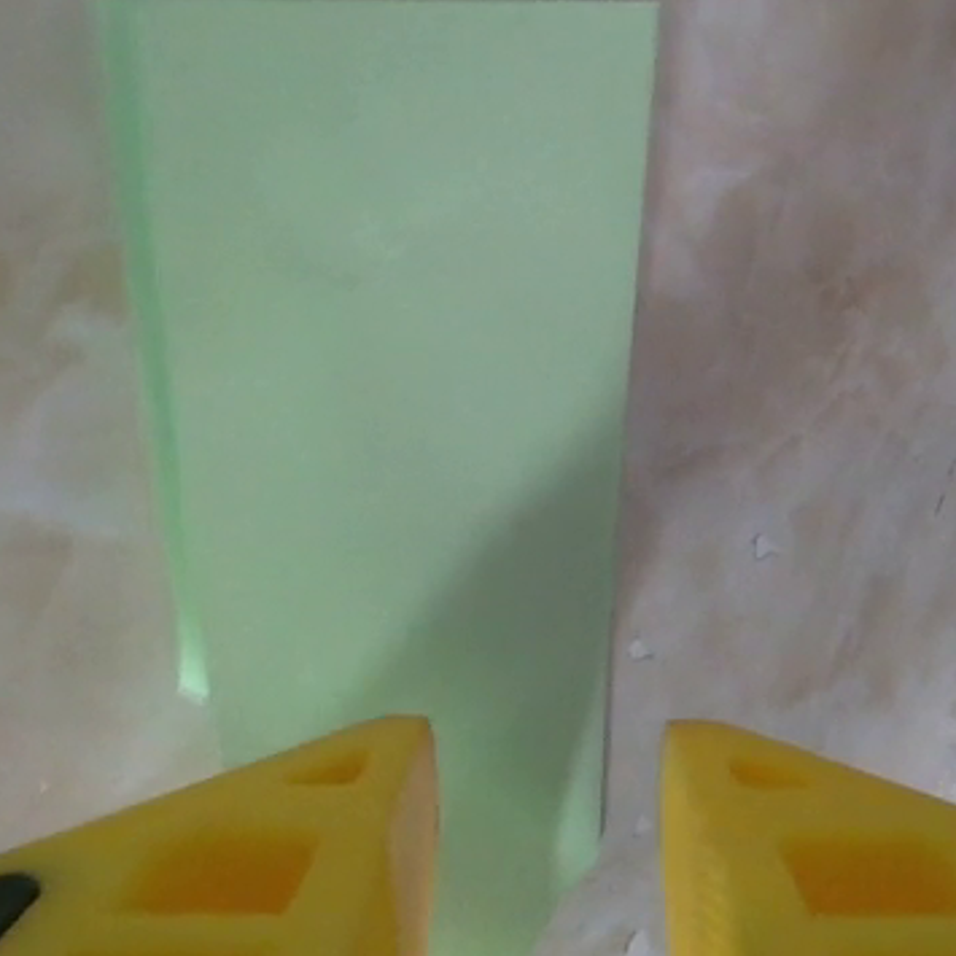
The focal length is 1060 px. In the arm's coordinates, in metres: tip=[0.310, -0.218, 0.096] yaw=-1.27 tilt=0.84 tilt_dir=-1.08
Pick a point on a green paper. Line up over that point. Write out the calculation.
Green paper: at (381, 192)
Going straight down, the gripper lands at: (113, 509)
Gap right in the image: about 0.044 m
Gap up in the image: about 0.040 m
Image right, in the arm's axes = (cos(yaw), sin(yaw)) = (cos(-1.27), sin(-1.27)) = (0.296, -0.955)
Image up, in the arm's axes = (-sin(yaw), cos(yaw)) = (0.955, 0.296)
Move = gap right * image right + gap up * image up = 0.044 * (0.296, -0.955) + 0.040 * (0.955, 0.296) = (0.051, -0.030) m
Target = tip + move = (0.310, -0.218) + (0.051, -0.030) = (0.361, -0.248) m
Length of the move = sqrt(0.051^2 + (-0.030)^2) = 0.059 m
Lined up to begin with (within 0.02 m)? 0.059 >= 0.02, so no
